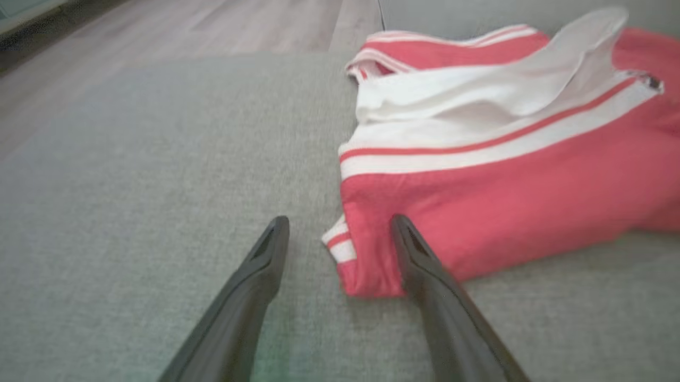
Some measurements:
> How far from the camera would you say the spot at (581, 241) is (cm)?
Estimated at 9 cm.
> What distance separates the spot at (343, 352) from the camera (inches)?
3 in.
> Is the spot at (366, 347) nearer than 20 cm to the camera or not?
yes
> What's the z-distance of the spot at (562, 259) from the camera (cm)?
I'd say 10 cm.
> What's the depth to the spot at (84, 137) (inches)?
7 in or so.
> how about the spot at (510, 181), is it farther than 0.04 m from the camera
yes
